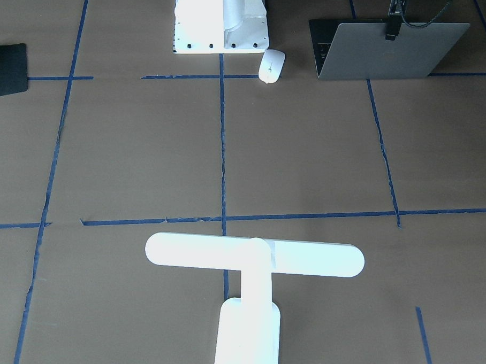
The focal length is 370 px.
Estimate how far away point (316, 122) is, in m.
0.956
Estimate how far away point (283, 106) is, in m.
0.966
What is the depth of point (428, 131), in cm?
95.9
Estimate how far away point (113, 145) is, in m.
0.897
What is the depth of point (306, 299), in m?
0.774
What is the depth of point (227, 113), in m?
0.956
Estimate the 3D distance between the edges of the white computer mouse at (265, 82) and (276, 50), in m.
0.107
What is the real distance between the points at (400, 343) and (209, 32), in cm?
89.6
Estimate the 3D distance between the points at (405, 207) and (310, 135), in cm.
28.4
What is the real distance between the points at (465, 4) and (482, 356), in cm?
100.8
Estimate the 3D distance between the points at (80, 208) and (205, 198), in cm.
28.0
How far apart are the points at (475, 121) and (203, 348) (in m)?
0.876
